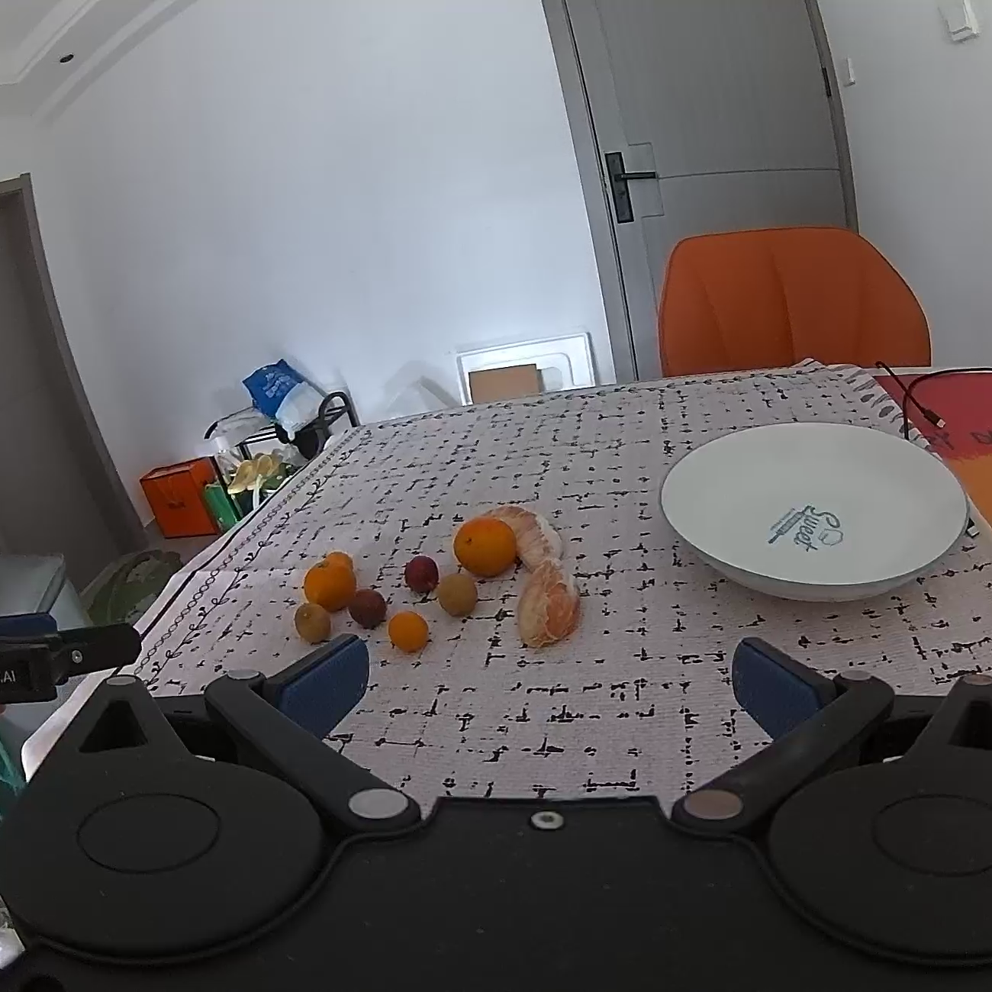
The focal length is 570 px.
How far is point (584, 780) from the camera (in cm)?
23.6
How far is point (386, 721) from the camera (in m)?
0.287
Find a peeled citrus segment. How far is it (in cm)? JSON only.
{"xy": [550, 604], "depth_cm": 32.6}
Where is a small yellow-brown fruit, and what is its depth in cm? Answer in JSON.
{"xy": [456, 591], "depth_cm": 35.5}
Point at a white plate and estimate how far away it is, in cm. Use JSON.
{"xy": [800, 511], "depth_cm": 37.5}
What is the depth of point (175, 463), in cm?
233.5
